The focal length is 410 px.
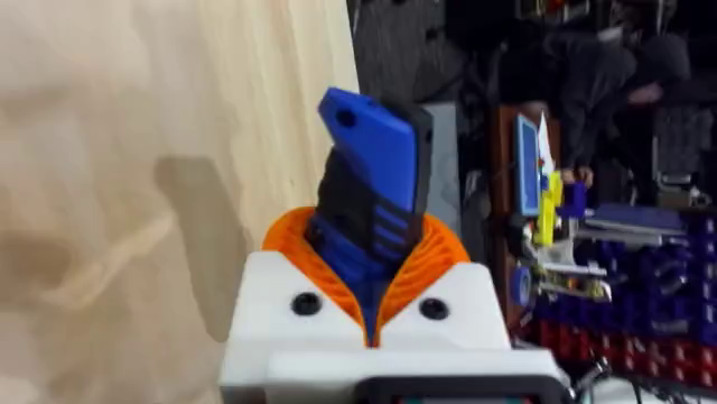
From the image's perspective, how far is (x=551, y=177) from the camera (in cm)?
156.6

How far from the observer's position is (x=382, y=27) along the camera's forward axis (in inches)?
72.83

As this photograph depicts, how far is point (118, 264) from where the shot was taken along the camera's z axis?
0.243m

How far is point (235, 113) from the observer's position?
1.011 feet

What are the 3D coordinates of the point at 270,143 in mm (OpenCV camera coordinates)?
(-76, -44, 337)

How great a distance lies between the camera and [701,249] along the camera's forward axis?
180.2cm

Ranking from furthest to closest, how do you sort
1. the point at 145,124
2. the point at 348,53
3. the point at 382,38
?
the point at 382,38
the point at 348,53
the point at 145,124

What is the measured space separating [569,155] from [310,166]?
6.190 ft

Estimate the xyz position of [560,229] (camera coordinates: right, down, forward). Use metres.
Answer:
(0.802, 0.135, 1.667)

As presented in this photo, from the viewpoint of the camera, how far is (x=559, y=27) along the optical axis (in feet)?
7.847

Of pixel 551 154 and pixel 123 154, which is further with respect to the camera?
pixel 551 154

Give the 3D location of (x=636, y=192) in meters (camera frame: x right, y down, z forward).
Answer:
(1.619, -0.022, 2.425)

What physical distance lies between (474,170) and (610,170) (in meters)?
1.582

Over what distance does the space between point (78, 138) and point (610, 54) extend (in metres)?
2.183

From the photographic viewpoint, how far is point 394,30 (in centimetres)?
194.5

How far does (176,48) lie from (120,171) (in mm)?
89

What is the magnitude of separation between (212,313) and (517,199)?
44.79 inches

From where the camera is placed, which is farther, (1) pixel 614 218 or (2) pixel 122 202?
(1) pixel 614 218

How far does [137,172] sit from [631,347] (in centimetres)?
234.9

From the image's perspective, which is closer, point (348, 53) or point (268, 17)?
point (268, 17)

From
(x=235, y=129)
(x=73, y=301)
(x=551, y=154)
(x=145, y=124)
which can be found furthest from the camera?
(x=551, y=154)

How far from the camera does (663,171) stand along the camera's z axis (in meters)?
2.366

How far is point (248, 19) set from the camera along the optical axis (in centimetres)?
31.6
